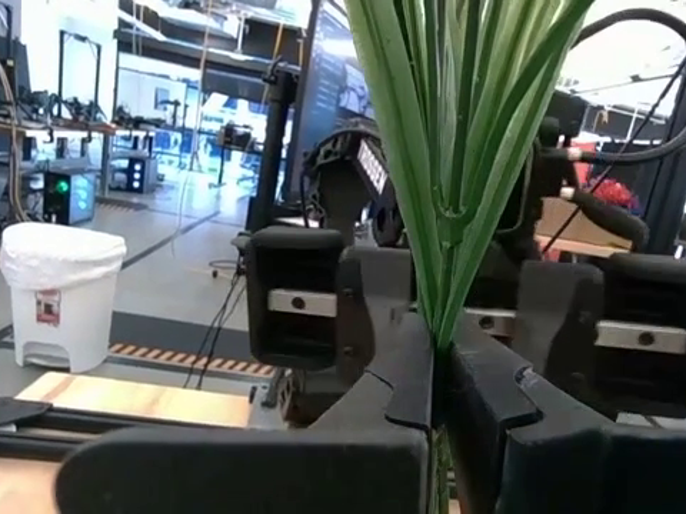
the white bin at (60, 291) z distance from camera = 2.2 meters
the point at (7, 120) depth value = 3.8 meters
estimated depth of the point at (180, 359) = 2.5 meters
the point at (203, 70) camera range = 4.4 meters
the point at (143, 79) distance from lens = 4.5 meters
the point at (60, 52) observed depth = 4.1 meters
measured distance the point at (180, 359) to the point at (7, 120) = 2.6 meters
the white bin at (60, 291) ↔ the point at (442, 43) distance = 2.5 meters
